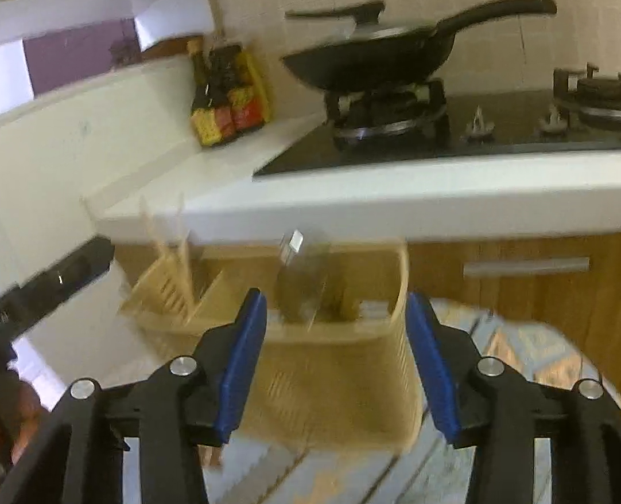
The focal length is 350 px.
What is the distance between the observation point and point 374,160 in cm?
42.0

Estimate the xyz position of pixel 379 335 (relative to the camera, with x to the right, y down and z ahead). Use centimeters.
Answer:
(3.0, 3.8, 15.4)

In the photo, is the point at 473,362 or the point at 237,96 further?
the point at 237,96

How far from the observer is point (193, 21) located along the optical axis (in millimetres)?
862

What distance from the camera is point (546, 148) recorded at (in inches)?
12.61

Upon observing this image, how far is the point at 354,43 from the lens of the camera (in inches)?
16.49

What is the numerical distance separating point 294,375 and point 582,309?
0.362 metres

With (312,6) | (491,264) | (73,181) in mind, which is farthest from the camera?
(312,6)

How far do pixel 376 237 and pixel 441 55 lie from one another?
334 mm

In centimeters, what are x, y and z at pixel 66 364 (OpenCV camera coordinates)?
(-45.7, 22.1, 51.9)

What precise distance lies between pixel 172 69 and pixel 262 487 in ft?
2.860

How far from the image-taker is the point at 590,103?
1.290 ft

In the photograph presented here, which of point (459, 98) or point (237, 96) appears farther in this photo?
point (237, 96)

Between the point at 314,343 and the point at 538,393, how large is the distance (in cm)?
11.0

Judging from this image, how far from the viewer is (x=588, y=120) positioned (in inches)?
14.40

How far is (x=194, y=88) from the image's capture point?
820 mm

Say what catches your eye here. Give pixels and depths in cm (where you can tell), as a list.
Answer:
- metal utensil (303, 278)
- patterned cloth (318, 501): 21.1 cm
- black hob (501, 135): 38.0 cm

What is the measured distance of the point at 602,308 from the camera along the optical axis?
12.49 inches
